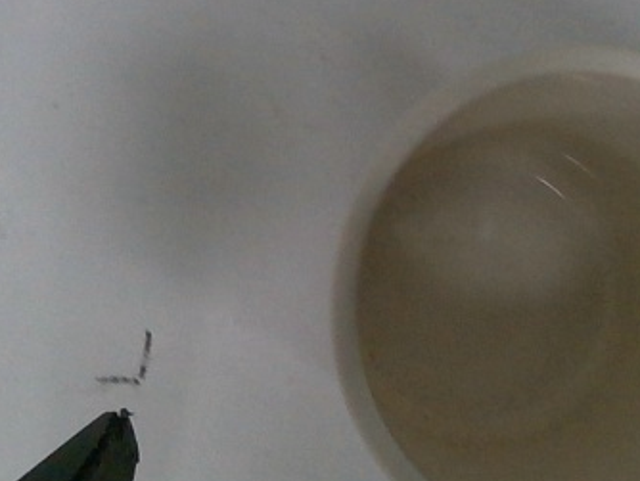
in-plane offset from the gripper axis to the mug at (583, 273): 2.2 in right, 1.9 in down
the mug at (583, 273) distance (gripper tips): 5.2 in
